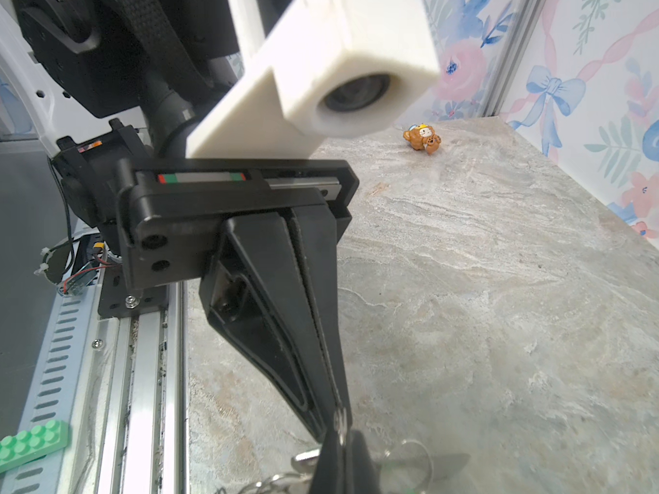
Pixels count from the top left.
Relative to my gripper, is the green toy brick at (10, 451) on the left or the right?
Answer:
left
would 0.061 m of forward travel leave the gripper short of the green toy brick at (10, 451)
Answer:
Yes
